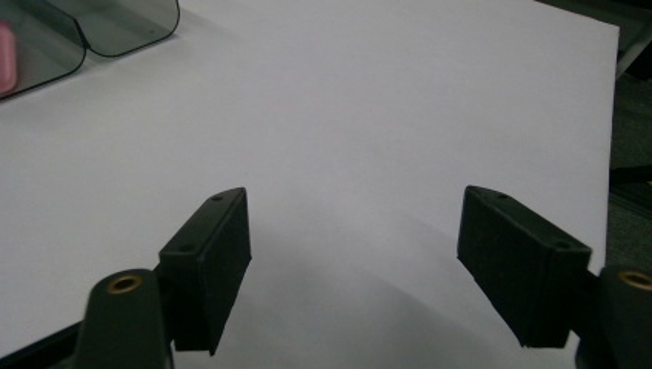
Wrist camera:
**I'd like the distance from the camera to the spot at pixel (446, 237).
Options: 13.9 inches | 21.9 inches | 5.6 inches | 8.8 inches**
5.6 inches

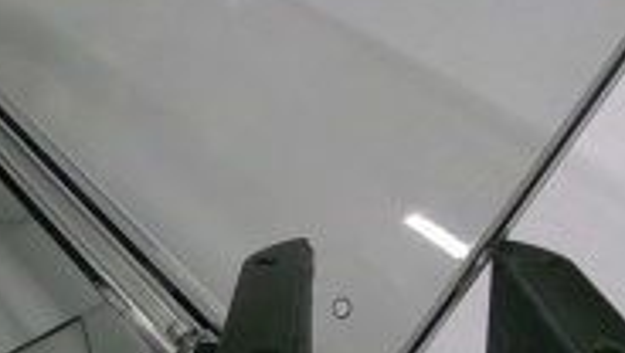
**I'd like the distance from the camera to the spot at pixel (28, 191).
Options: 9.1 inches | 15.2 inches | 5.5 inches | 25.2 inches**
5.5 inches

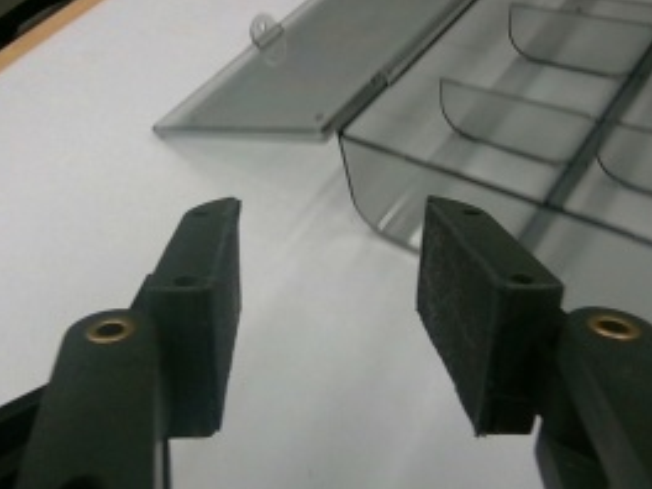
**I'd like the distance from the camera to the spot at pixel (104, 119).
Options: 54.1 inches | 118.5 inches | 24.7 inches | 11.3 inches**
11.3 inches

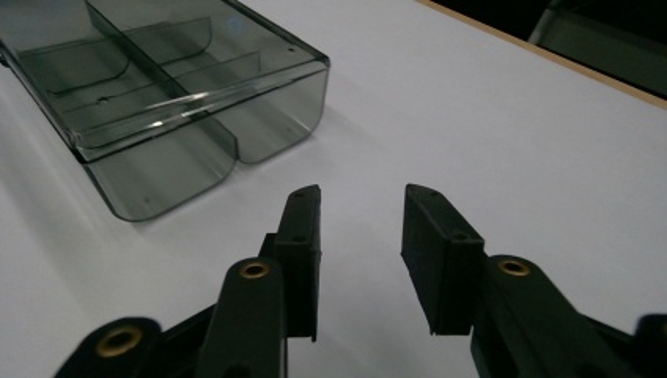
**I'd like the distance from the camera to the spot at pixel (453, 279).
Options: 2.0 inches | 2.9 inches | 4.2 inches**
2.9 inches

